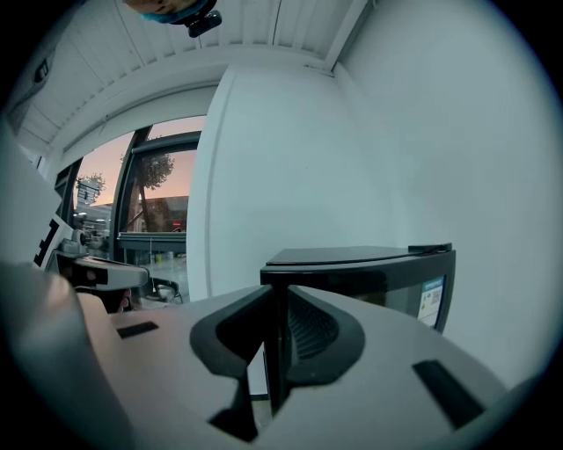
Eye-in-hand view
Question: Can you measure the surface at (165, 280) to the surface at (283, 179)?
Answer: Around 1195 mm.

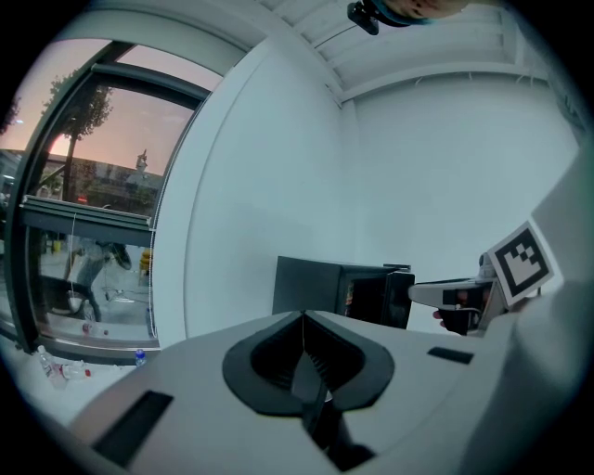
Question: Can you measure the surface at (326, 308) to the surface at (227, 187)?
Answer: Around 500 mm.

